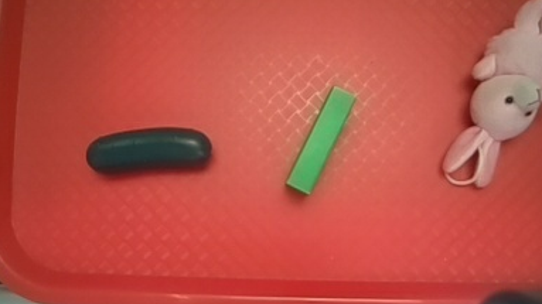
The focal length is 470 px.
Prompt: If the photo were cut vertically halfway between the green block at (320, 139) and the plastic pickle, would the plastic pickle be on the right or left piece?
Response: left

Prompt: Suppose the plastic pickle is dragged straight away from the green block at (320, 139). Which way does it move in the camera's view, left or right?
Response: left

